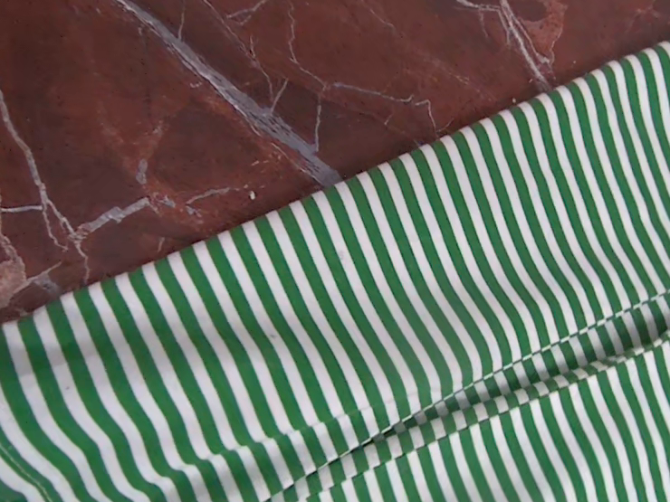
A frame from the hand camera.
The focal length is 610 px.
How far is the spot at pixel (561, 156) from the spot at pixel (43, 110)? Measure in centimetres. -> Estimated: 20.0 cm.
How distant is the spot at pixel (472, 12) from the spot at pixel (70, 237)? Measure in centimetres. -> Somewhere around 17.8 cm.
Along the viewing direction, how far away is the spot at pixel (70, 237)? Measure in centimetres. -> Close to 23.9 cm.
